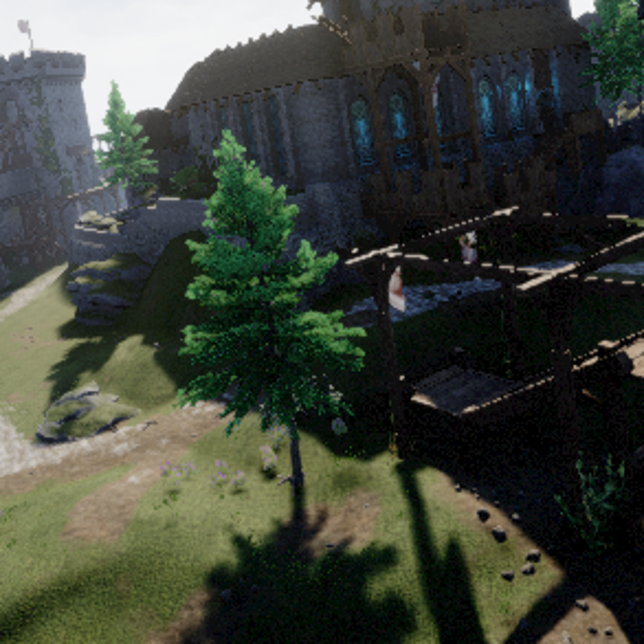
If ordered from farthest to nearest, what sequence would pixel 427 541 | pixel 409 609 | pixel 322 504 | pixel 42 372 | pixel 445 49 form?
pixel 42 372, pixel 445 49, pixel 322 504, pixel 427 541, pixel 409 609

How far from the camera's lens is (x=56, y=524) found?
2309 cm

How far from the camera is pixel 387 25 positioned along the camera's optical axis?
1314 inches

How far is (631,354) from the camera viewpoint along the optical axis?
60.3 feet

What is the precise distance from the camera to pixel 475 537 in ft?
63.3

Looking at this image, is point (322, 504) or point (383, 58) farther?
point (383, 58)

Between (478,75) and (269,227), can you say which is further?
(478,75)

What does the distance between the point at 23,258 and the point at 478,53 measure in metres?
53.8

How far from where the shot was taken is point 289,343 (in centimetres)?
2069

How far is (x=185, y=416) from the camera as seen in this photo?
3092 centimetres

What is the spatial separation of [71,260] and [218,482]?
149 ft

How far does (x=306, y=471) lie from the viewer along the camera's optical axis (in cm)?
2427

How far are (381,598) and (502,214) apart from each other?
1277cm

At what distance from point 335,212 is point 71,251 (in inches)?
1378

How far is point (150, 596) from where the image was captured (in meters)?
19.9

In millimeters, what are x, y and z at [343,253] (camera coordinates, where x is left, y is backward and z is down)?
(-648, -22565, -2337)

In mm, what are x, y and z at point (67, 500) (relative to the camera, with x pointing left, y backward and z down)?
(8793, -25143, 5799)

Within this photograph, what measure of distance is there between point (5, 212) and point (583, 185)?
56218mm

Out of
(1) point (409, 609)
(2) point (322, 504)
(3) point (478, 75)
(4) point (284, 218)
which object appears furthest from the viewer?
(3) point (478, 75)

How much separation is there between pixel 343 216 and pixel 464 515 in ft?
71.1

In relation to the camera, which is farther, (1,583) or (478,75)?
(478,75)

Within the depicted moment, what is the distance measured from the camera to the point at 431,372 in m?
27.6

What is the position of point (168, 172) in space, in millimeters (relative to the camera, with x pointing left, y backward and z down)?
(13253, -58115, -12994)
